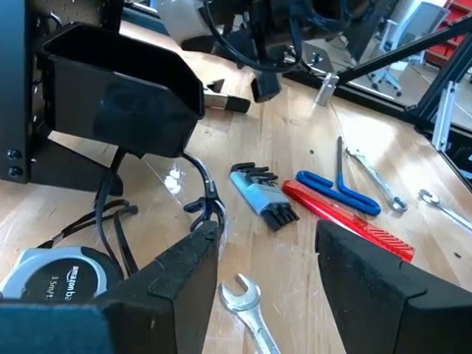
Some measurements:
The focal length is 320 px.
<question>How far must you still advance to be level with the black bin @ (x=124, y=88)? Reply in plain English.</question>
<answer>That'd be 11.8 centimetres.</answer>
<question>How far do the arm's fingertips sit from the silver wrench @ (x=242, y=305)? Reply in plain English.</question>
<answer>It measures 12.6 centimetres.</answer>
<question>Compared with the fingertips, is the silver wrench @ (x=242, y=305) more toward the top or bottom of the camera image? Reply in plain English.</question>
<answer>The silver wrench @ (x=242, y=305) is closer to the bottom edge than the fingertips.</answer>
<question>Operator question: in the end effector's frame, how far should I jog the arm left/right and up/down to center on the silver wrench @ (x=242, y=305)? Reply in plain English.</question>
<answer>Go 1.1 centimetres left and 9.9 centimetres down.</answer>
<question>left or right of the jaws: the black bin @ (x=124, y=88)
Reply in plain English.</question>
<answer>Left, no doubt.</answer>
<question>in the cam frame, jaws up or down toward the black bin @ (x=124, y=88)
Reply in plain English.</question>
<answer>Needs to go up.</answer>
